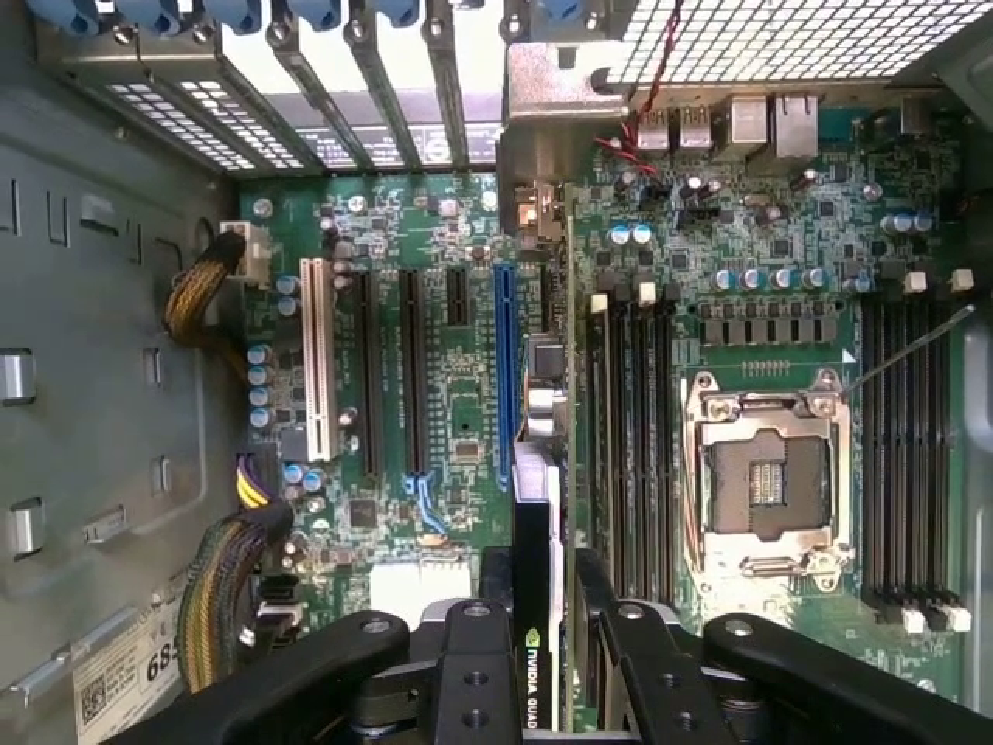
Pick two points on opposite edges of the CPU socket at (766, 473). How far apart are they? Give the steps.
Real size ≈ 8.3 cm
Edge pixels: (766, 394), (768, 577)
Apparent size = sqrt((768 - 766)^2 + (577 - 394)^2) = 183 px
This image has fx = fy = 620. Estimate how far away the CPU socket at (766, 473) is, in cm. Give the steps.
Depth = focal length * real size / apparent size = 620 * 8.3 / 183 = 28.1 cm
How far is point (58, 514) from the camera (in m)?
0.164
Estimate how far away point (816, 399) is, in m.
0.269
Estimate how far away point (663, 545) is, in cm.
27.5
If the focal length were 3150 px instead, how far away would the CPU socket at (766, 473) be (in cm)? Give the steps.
Depth = focal length * real size / apparent size = 3150 * 8.3 / 183 = 142.9 cm
